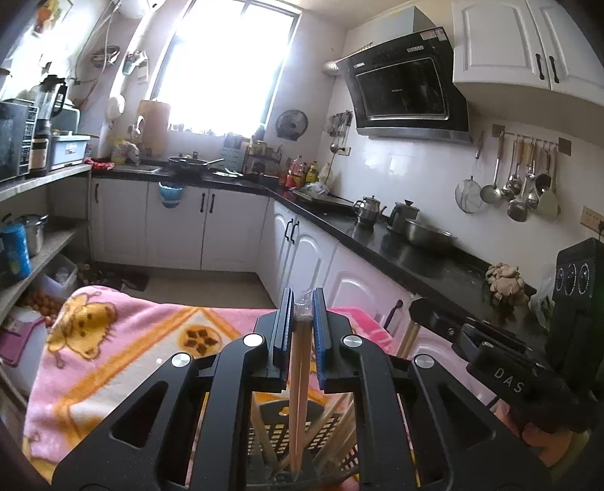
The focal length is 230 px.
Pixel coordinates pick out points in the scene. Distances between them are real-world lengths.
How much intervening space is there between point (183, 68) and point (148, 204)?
4.347 ft

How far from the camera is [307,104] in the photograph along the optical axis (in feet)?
6.33

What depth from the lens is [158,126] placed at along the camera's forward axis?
1.46 metres

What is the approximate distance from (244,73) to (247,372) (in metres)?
2.32

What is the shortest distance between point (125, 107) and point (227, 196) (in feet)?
4.12

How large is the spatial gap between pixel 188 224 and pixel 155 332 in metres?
1.14

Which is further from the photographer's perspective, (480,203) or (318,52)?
(318,52)

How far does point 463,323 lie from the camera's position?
4.81 inches

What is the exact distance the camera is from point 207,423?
42mm

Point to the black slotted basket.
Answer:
(286,434)

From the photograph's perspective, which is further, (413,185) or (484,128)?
(413,185)

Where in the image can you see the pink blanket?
(125, 340)

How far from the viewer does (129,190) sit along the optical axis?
1.13 m

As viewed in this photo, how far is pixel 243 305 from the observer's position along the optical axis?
4.588 feet

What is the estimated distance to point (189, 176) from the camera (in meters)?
1.33

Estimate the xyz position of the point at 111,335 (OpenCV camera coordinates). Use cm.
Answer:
(-36.7, 18.3, 30.9)

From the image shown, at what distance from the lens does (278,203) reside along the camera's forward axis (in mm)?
1437

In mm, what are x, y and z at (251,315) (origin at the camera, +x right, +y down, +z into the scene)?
(-119, 179, 528)

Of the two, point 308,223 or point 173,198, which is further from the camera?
point 173,198
